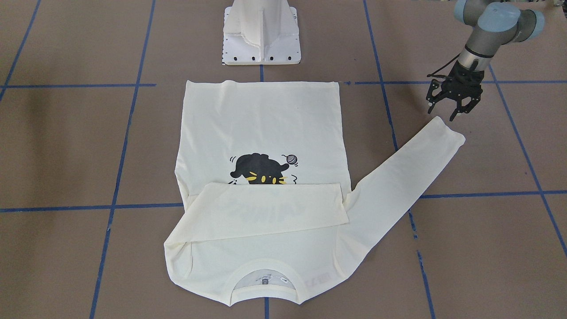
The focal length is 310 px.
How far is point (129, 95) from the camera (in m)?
0.96
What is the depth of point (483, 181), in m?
0.89
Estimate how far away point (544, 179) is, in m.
0.90
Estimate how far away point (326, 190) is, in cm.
85.2
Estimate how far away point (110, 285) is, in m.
0.73
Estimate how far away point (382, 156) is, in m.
0.91
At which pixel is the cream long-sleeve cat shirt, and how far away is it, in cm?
(276, 216), 81.2 cm
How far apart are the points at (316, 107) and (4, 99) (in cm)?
95.5
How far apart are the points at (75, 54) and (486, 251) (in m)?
1.38
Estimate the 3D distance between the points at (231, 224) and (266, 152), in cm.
22.8
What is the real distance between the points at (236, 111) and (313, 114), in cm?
24.1
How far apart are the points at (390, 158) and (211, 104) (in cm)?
56.9
